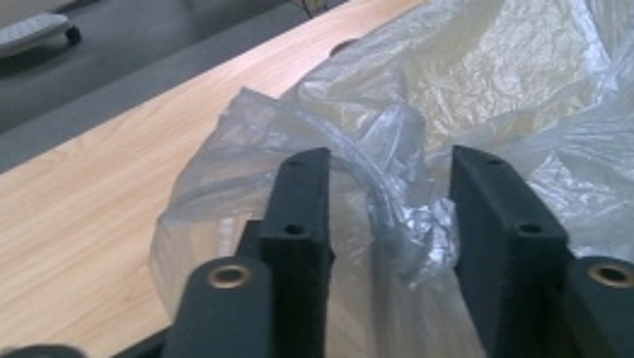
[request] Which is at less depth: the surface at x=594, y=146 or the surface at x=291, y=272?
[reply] the surface at x=291, y=272
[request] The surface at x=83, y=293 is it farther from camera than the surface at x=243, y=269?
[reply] yes
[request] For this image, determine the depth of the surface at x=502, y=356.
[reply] 8.1 centimeters
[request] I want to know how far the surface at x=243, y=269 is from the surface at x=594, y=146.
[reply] 13.9 centimeters
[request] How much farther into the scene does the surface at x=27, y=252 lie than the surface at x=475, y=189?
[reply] 27.1 centimeters
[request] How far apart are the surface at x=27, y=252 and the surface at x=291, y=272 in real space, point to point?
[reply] 34.5 centimeters
